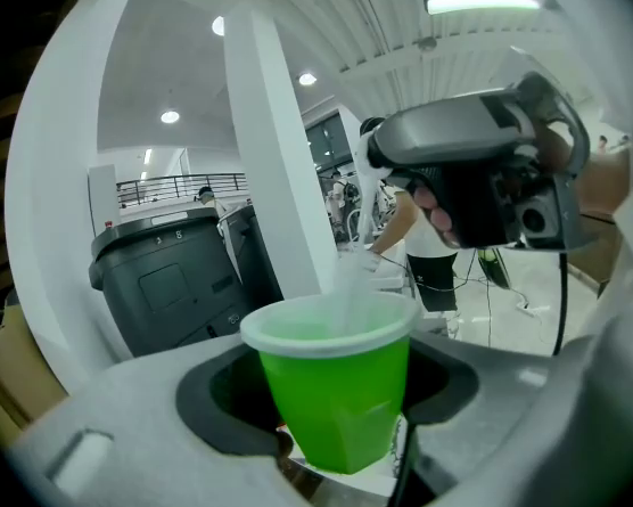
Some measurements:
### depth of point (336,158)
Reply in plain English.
The depth of point (336,158) is 173.9 in.

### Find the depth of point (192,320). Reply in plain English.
In camera coordinates, point (192,320) has a depth of 21.7 in.

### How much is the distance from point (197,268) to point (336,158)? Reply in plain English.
The segment joining point (197,268) and point (336,158) has a length of 188.3 in.

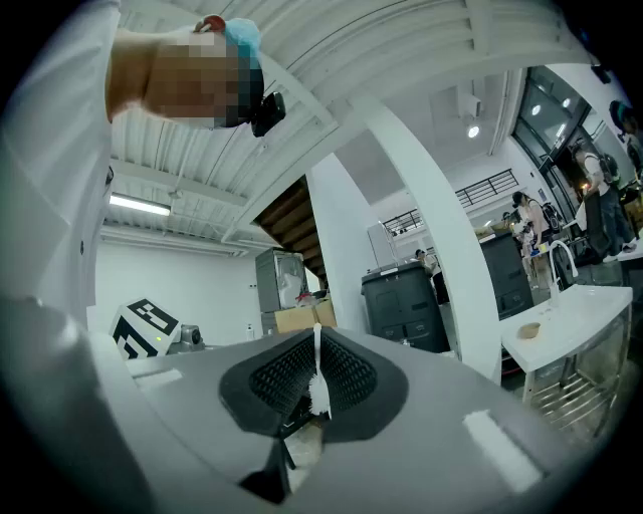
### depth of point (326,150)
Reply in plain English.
The depth of point (326,150) is 53.9 in.

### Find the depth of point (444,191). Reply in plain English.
In camera coordinates, point (444,191) has a depth of 24.6 in.

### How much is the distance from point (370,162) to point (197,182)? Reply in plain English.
The segment joining point (370,162) and point (197,182) has a length of 171.4 in.

